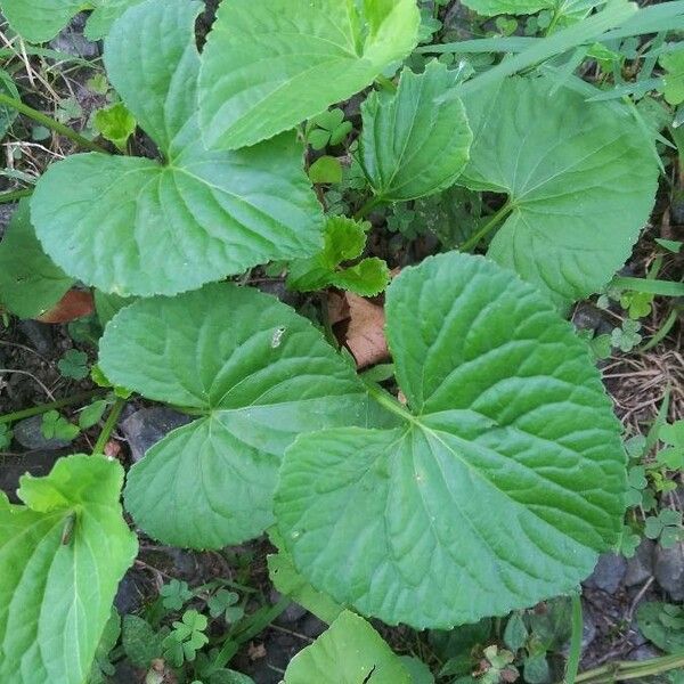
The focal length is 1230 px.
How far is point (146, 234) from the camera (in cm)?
28.4
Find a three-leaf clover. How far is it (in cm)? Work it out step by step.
Location: (186, 637)
Endpoints: (172, 664), (201, 613)
Apparent size = sqrt((201 - 172)^2 + (664 - 613)^2) = 59 px
Physical size: about 1.5 cm
Distance from the camera = focal length * physical size / apparent size = 1230 * 1.5 / 59 = 31.3 cm
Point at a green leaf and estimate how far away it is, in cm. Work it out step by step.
Location: (463, 461)
Endpoints: (374, 615), (548, 303)
Apparent size = sqrt((548 - 374)^2 + (615 - 303)^2) = 357 px
Physical size: about 8.0 cm
Distance from the camera = focal length * physical size / apparent size = 1230 * 8.0 / 357 = 27.6 cm
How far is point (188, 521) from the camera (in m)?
0.291
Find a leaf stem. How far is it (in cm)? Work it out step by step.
Location: (108, 426)
Endpoints: (96, 453), (122, 399)
Apparent size = sqrt((122 - 96)^2 + (453 - 399)^2) = 60 px
Physical size: about 1.6 cm
Distance from the camera = focal length * physical size / apparent size = 1230 * 1.6 / 60 = 32.8 cm
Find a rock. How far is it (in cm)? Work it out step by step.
Location: (149, 428)
Endpoints: (128, 440), (179, 413)
Apparent size = sqrt((179 - 128)^2 + (440 - 413)^2) = 58 px
Physical size: about 1.6 cm
Distance from the camera = focal length * physical size / apparent size = 1230 * 1.6 / 58 = 33.9 cm
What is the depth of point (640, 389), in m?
0.349
